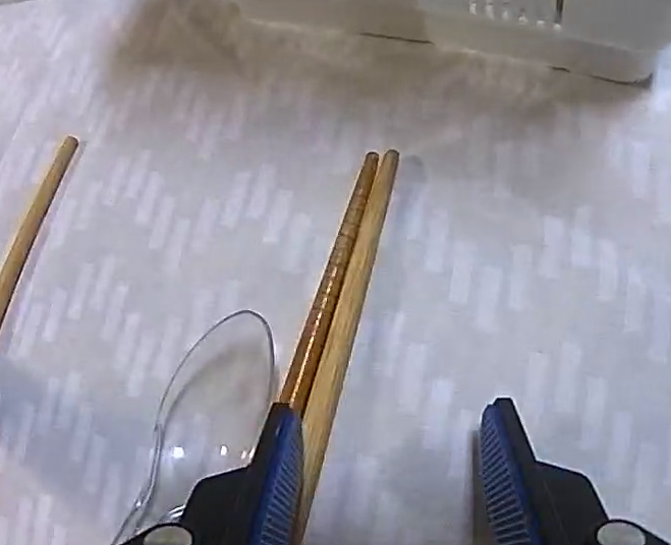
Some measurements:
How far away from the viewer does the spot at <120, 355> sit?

0.161 m

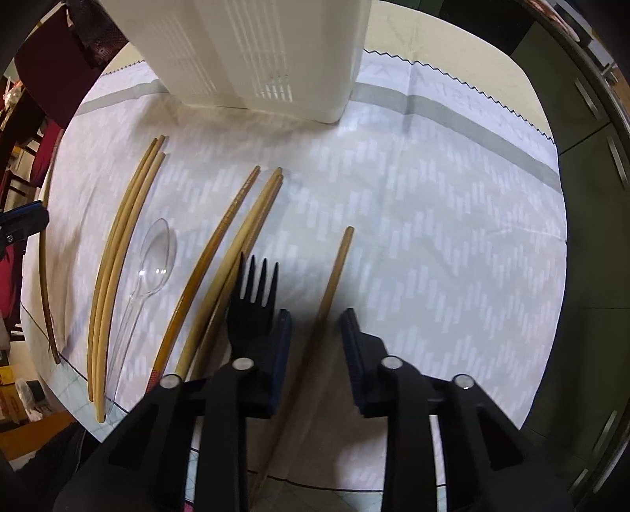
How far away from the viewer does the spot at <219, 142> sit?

0.140 m

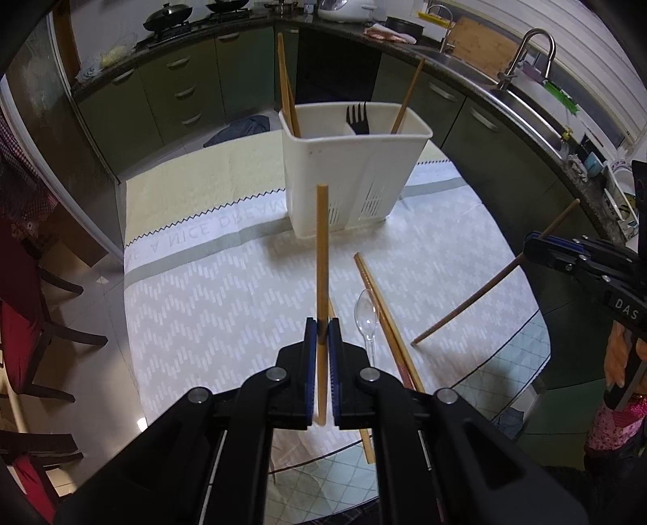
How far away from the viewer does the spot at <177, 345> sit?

0.247 m

